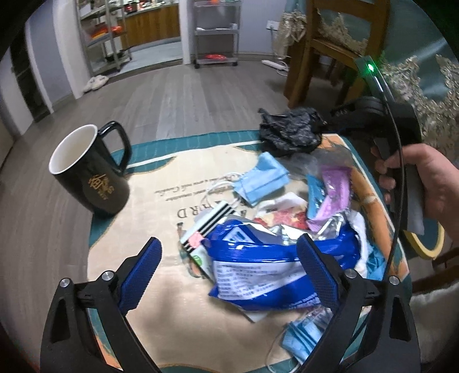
comparing the blue face mask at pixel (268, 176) and the black plastic bag at pixel (295, 131), the one that's actually smaller is the blue face mask.
toward the black plastic bag at pixel (295, 131), the camera-relative depth direction for the black mug: farther
To be horizontally centred in the photo, the black mug would need to move right.
For the black plastic bag at pixel (295, 131) to get to the black mug, it must be dragged across the image to the left.
Left/right direction to push the blue face mask to the black mug: left.
Pushing the blue face mask to the black mug moves it, in depth from the camera, closer
